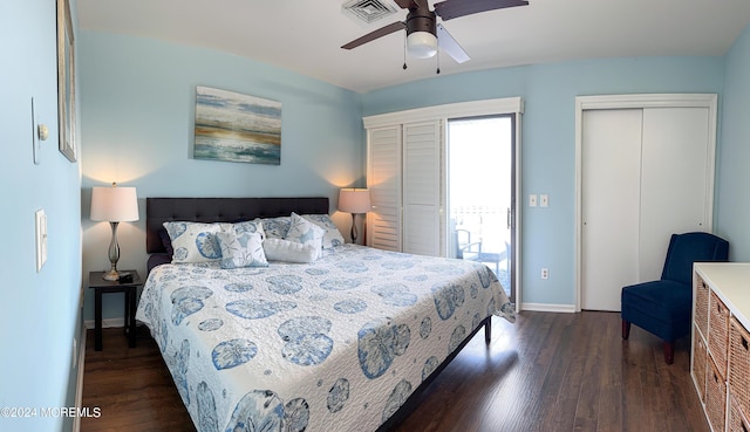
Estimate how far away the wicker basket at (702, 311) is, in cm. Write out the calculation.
Edge pixels: (698, 274), (705, 339)
Actual size ≈ 38.8 cm
Size in the image = sqrt((705 - 698)^2 + (339 - 274)^2) = 65 px
Focal length ≈ 400 px
Depth = focal length * actual size / size in the image = 400 * 38.8 / 65 = 238.8 cm
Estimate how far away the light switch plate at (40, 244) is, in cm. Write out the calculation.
Edge pixels: (40, 209), (40, 270)
Actual size ≈ 15.0 cm
Size in the image = 270 - 209 = 61 px
Depth = focal length * actual size / size in the image = 400 * 15.0 / 61 = 98.4 cm
